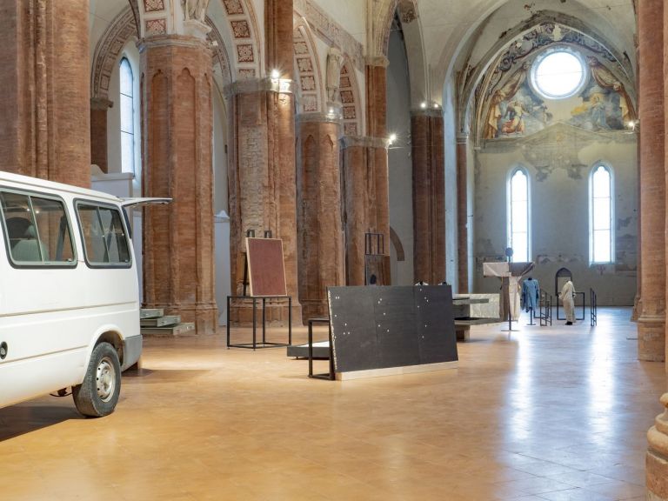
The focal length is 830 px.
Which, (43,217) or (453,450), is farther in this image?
(43,217)

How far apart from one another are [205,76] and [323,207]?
7567mm

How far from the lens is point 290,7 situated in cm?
1962

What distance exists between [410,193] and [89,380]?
28323 mm

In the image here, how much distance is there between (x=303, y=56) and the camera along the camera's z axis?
22828mm

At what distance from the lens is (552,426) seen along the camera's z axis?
6312 millimetres

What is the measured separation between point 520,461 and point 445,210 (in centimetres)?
2798

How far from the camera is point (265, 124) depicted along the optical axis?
1912 centimetres

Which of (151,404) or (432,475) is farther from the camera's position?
(151,404)

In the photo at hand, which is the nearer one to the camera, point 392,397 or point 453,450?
point 453,450

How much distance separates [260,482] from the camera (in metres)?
4.66

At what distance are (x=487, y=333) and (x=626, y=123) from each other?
24.6 m

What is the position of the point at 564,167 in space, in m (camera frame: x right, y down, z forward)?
(10.99, -3.97, 39.84)

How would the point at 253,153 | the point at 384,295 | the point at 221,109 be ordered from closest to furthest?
the point at 384,295, the point at 253,153, the point at 221,109

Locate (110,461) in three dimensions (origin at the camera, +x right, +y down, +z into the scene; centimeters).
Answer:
(-140, 132, 523)

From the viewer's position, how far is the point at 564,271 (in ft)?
129

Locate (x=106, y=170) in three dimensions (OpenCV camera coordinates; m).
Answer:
(-6.20, -2.17, 22.73)

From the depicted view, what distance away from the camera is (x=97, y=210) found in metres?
7.26

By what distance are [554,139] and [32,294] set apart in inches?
1447

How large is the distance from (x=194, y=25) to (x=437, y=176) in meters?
17.8

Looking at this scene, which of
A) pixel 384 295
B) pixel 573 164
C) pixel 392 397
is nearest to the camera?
pixel 392 397

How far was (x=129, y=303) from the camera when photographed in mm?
7621

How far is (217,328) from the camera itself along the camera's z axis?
1788cm
